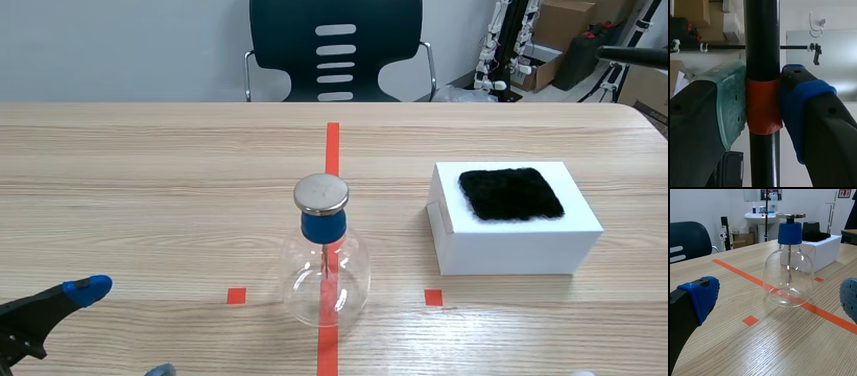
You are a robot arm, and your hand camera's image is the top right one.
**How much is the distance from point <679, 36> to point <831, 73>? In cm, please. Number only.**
117.8

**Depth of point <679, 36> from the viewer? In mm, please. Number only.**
2016

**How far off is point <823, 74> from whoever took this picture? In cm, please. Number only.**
241.2

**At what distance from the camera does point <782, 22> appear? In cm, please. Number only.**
248.9

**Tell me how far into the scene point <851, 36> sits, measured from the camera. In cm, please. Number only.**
239.2

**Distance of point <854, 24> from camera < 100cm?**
no

